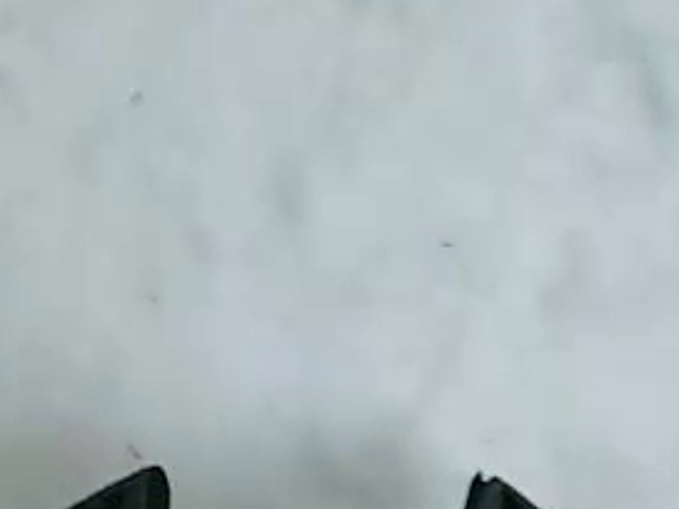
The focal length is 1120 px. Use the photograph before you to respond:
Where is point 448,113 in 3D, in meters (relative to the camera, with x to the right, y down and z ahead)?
(0.014, -0.018, 0.155)

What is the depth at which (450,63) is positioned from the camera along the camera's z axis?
0.16 m

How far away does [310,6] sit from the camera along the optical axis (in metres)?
0.16

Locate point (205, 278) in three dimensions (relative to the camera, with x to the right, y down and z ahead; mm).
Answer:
(-18, 3, 149)

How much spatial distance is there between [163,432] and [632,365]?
0.06 meters

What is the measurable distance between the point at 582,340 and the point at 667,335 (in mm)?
11

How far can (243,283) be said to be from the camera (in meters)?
0.15

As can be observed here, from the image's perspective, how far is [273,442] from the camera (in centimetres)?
14.5

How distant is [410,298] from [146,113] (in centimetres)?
4.3

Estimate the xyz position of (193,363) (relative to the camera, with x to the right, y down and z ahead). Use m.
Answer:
(-0.019, 0.014, 0.147)

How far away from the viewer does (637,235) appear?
0.15 m

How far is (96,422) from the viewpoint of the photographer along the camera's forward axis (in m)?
0.14

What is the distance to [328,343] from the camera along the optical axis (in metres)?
0.15

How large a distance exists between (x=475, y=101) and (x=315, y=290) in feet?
0.11

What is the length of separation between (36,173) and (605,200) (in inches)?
2.97

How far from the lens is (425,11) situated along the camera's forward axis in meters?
0.16

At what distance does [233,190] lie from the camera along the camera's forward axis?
151 millimetres

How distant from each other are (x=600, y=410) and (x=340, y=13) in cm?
6.3
